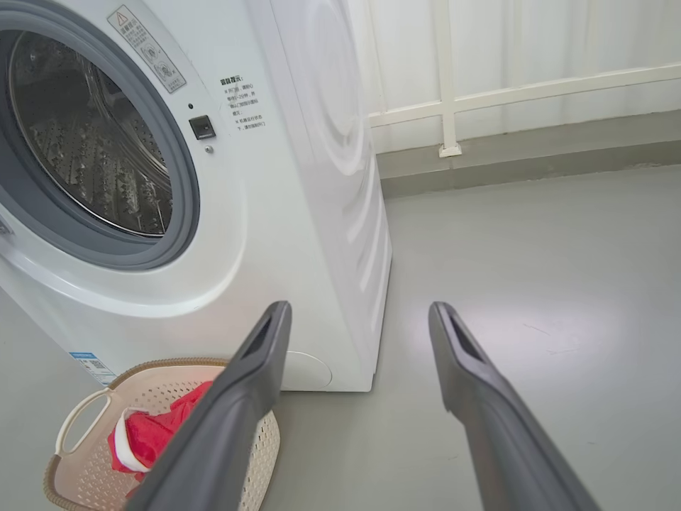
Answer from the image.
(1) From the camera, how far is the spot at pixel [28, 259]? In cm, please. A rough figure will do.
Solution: Roughly 56 cm from the viewpoint.
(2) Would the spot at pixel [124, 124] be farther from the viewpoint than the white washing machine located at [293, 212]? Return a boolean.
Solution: True
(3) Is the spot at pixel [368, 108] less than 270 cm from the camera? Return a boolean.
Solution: True
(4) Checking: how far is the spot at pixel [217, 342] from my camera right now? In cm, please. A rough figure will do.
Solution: It's roughly 56 cm from the lens.
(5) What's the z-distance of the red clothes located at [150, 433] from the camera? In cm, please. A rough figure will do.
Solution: I'd estimate 46 cm.
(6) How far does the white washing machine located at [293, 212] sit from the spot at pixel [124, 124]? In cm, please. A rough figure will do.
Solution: 55 cm
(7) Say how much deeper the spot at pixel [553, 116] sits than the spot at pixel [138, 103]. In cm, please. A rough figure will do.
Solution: 89 cm more distance.
